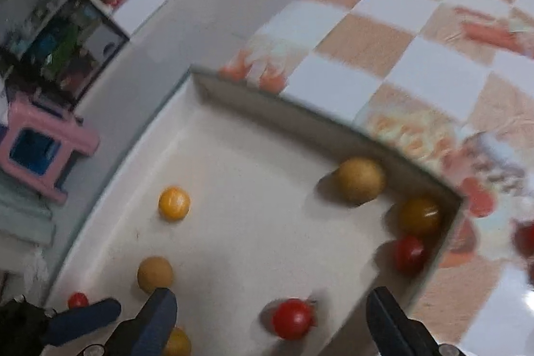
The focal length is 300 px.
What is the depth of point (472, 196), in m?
0.149
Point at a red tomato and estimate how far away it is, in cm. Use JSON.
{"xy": [292, 319], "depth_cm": 14.3}
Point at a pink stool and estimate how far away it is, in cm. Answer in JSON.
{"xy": [60, 126], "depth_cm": 100.3}
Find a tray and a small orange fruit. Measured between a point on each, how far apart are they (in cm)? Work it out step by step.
Tray: at (268, 232), depth ≈ 18.1 cm
Small orange fruit: at (175, 202), depth ≈ 18.8 cm
Offset in the image plane ≈ 6.4 cm
Depth offset = 18.8 − 18.1 = 0.7 cm
Straight-line distance = √(offset in the image plane² + depth offset²) = √(6.4² + 0.7²) = 6.4 cm
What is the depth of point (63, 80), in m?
1.163
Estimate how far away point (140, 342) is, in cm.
7.8
